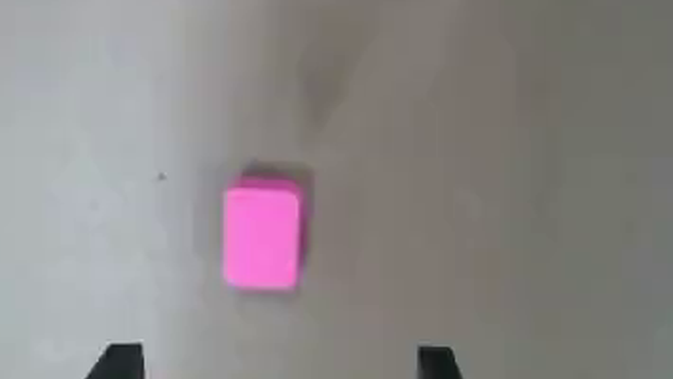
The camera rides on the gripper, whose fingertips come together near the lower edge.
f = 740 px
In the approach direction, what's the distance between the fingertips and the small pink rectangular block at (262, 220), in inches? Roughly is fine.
Approx. 3 inches.

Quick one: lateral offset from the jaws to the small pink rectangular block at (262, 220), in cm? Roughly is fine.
Left: 1 centimetre.

